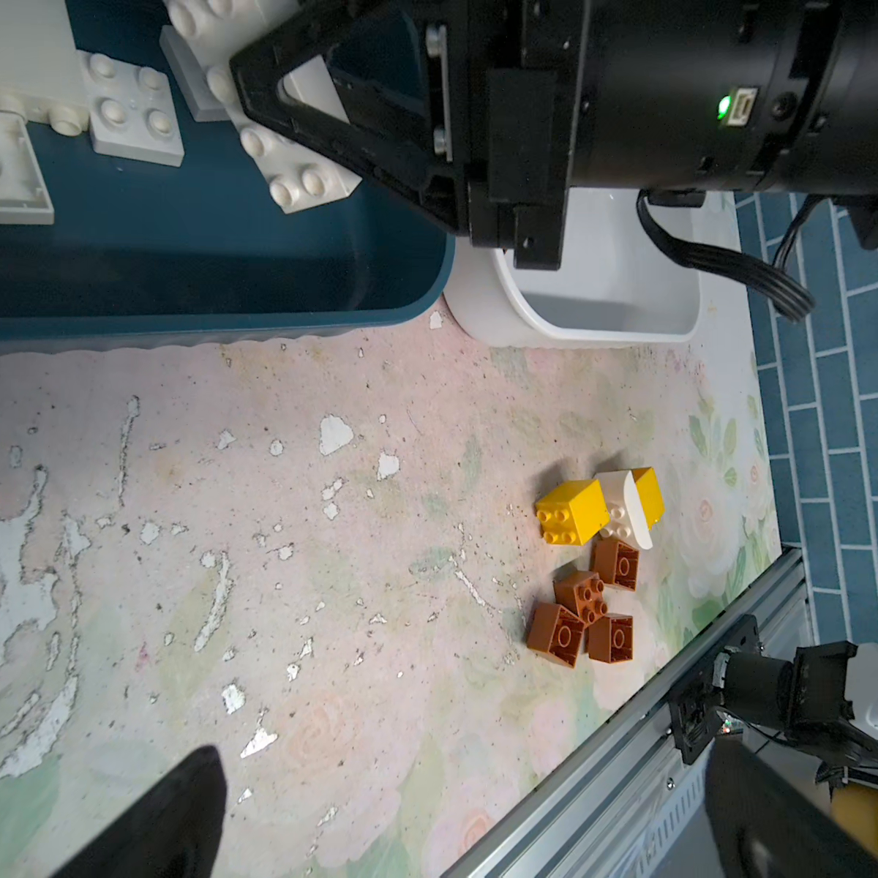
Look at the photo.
Counting only the direction the gripper points, the yellow brick near (x=572, y=510) is ahead of the jaw tips by 23 cm.
The yellow brick near (x=572, y=510) is positioned to the gripper's right.
